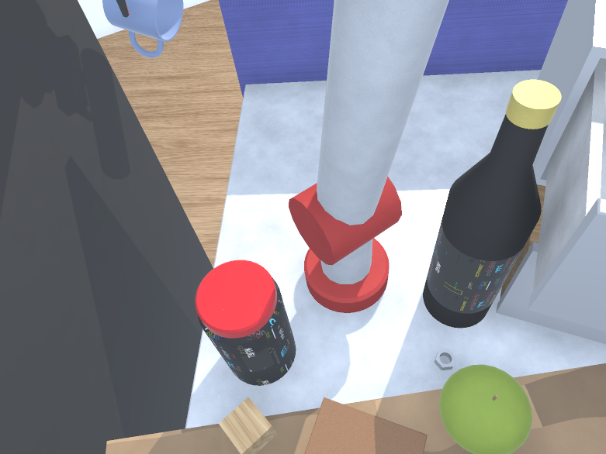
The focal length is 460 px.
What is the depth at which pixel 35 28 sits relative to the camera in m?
0.62

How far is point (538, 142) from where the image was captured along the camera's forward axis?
0.32m

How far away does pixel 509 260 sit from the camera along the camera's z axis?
40.9 cm

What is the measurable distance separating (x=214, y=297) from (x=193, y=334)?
0.87 metres

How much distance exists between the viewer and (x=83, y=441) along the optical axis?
71.5cm

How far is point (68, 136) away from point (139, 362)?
1.502 ft

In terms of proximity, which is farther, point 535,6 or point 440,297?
point 535,6

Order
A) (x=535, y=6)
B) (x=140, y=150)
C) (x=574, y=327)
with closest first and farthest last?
(x=574, y=327) → (x=535, y=6) → (x=140, y=150)

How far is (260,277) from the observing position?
41.6 cm

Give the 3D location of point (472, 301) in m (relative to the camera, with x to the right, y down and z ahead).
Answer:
(0.173, 0.076, 0.469)

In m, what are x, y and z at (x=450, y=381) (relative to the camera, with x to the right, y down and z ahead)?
(0.141, 0.148, 0.440)

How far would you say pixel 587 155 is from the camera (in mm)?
324

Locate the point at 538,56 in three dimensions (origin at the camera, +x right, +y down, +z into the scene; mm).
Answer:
(382, -277, 745)

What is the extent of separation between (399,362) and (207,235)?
3.805ft

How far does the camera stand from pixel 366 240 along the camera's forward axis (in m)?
0.45

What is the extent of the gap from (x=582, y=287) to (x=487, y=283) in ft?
0.38

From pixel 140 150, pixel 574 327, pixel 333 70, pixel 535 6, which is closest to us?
pixel 333 70

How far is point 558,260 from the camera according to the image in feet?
1.05

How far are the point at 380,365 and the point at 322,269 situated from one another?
0.412ft

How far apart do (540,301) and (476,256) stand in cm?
6.6

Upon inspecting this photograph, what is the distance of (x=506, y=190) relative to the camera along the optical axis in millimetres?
351

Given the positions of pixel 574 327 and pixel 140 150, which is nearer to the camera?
pixel 574 327
